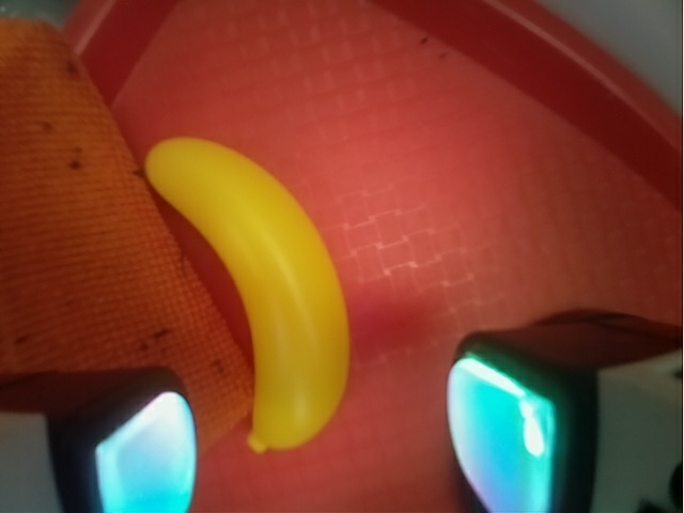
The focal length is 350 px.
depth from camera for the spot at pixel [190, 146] Looks like 8.9 cm.
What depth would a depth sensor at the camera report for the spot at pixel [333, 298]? It's about 8.8 cm away.
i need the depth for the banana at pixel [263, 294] About 8.4 cm from the camera.
